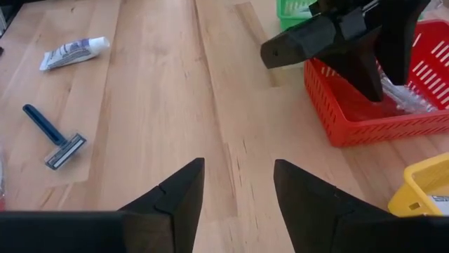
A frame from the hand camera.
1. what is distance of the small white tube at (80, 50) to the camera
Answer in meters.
0.314 meters.
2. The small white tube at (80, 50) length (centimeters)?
9.7 centimeters.
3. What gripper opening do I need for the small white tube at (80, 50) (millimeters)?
27 millimeters.
